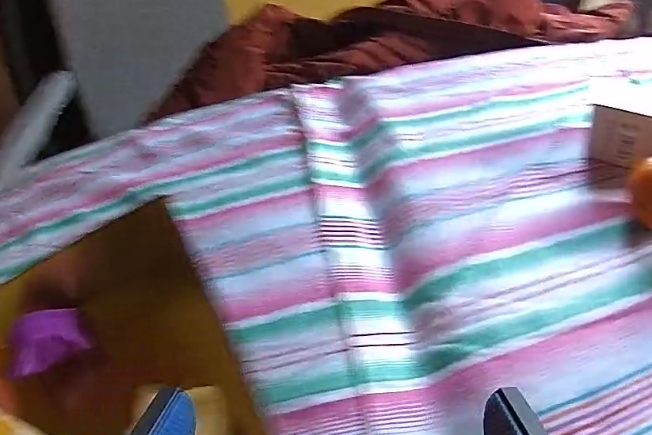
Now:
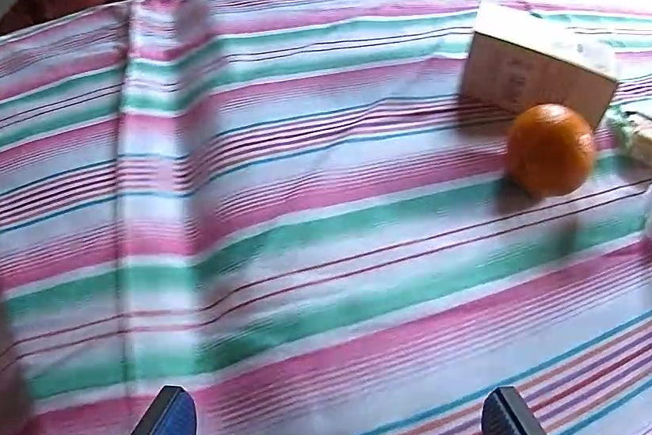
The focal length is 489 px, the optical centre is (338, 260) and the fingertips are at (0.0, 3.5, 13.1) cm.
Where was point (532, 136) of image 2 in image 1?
[644, 183]
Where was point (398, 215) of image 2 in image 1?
[555, 253]
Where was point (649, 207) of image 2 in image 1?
out of view
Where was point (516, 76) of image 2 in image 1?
[627, 137]
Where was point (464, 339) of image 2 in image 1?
[615, 338]
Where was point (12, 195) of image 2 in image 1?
[222, 248]
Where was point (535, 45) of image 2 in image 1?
[638, 108]
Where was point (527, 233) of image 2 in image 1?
out of view
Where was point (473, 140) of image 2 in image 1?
[601, 193]
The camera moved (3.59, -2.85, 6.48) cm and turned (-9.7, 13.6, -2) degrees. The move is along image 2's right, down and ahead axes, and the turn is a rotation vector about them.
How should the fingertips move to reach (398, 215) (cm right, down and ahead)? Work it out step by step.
Same point in image 1: (555, 253)
Lens distortion: large, but it has little effect on this depth
Without the rotation = (555, 253) rotated by (9.7, -13.6, 2) degrees = (431, 178)
Shift in y = 178 - 215 = -37 px
Pixels from centre = 178 - 260 = -82 px
Depth = (focal length · move down - pixels from centre · move ahead) / shift = (489 · (-2.85) - (-82) · 6.48) / (-37) = (-1393.65 - (-531.36)) / (-37) = -862.29 / (-37) = 23.3 cm
Right of the camera = (x - centre x) · depth / focal length = (398 - 338) · 23.3 / 489 = 2.9 cm
Down from the camera = (y - centre y) · depth / focal length = (215 - 260) · 23.3 / 489 = -2.1 cm
Offset = (right, down, depth) - fingertips = (2.9, -2.1, 23.3) - (0.0, 3.5, 13.1) = (2.9, -5.6, 10.2) cm
Between the fingers? no
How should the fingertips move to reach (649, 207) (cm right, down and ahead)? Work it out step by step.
Same point in image 1: out of view, so can't triangulate
Estimated depth ≈ 22.9 cm
Right of the camera ≈ 17.2 cm
Down from the camera ≈ -3.0 cm
Offset = (right, down, depth) - fingertips = (17.2, -3.0, 22.9) - (0.0, 3.5, 13.1) = (17.2, -6.5, 9.8) cm
Between the fingers? no
